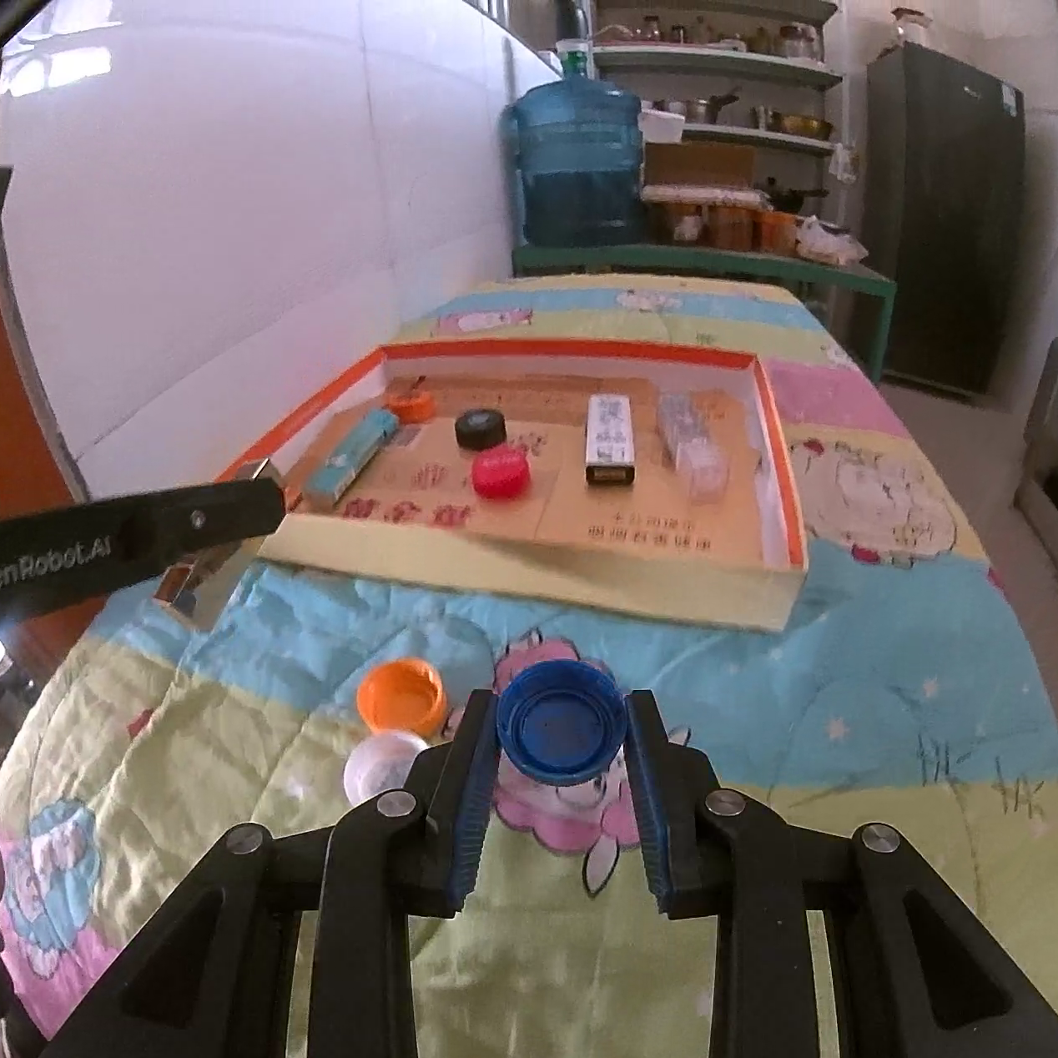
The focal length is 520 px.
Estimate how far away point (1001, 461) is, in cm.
125.6
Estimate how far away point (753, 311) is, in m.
0.531
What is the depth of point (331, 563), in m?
0.220
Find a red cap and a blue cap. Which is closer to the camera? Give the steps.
Red cap: at (502, 476), depth ≈ 25.0 cm
Blue cap: at (563, 713), depth ≈ 11.5 cm
Depths: 11.5 < 25.0
Closer: blue cap
